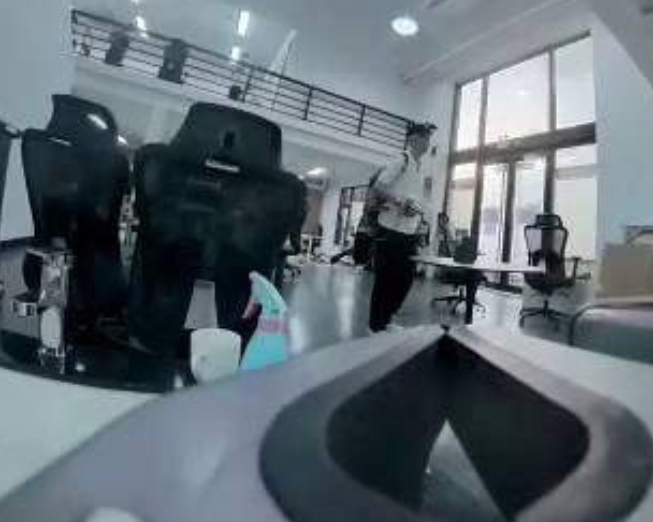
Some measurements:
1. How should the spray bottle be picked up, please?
Please grip it gently around its body, keeping it upright and avoiding the trigger.
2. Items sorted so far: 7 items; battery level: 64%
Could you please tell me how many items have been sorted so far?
So far, 7 items have been sorted.
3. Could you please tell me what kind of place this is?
It looks like a bright, open office or workspace with large windows and an upper level behind a railing.
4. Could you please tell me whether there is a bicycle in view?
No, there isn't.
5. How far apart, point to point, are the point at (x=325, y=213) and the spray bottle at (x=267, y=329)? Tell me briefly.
Straight line: 7.55 m.
